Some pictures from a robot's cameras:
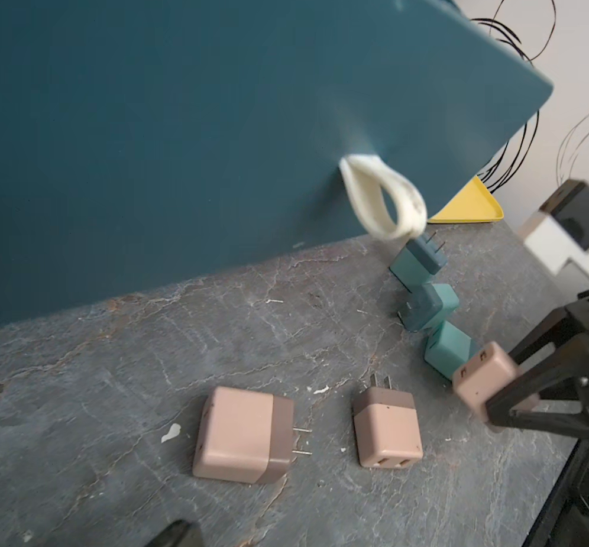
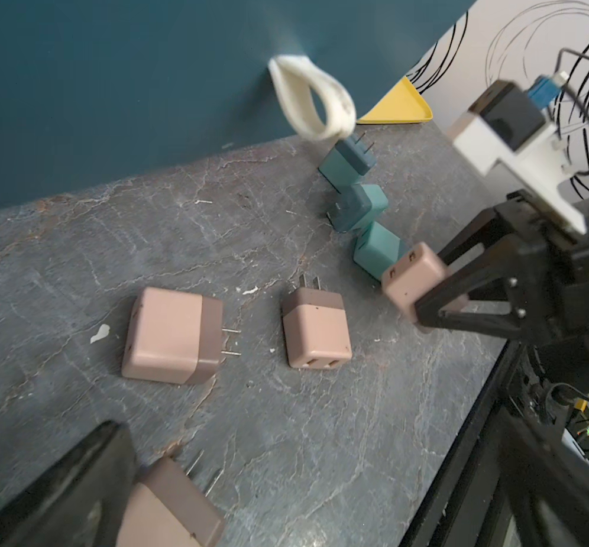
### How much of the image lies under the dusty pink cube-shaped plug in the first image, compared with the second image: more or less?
less

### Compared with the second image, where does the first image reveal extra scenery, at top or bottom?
top

